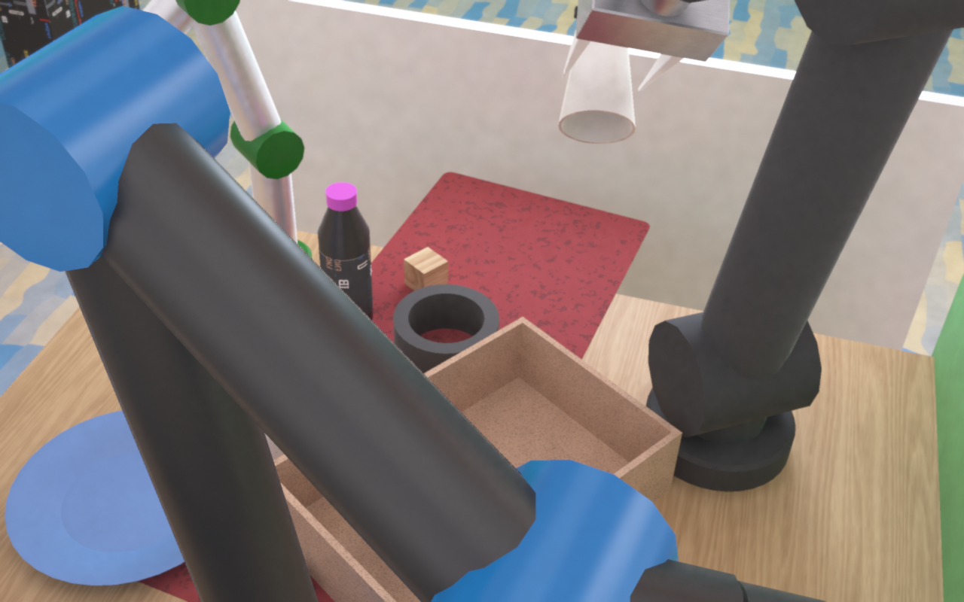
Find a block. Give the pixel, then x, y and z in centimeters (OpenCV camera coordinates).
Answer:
(425, 269), at (-6.0, -3.3, 120.1)

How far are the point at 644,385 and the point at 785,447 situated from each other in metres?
0.161

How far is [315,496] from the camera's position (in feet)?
3.248

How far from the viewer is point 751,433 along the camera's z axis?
101.9cm

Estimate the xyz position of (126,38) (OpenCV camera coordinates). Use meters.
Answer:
(-0.152, -0.112, 0.480)

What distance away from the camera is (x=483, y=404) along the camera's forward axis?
43.01 inches

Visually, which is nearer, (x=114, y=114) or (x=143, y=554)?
(x=114, y=114)

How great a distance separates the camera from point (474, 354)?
1.047 metres

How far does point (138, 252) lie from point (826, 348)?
878 mm

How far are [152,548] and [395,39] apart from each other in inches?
28.26

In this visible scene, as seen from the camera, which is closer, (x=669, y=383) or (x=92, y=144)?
(x=92, y=144)

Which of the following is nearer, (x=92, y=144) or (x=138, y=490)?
(x=92, y=144)

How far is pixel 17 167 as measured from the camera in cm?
45.5

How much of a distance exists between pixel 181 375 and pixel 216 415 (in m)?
0.033

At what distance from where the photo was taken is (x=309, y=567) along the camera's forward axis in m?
0.931

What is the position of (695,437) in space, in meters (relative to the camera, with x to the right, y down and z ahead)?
(0.194, 0.124, 1.024)

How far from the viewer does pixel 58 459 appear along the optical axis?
101.0 centimetres

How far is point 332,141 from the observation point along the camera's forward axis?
1.521 m
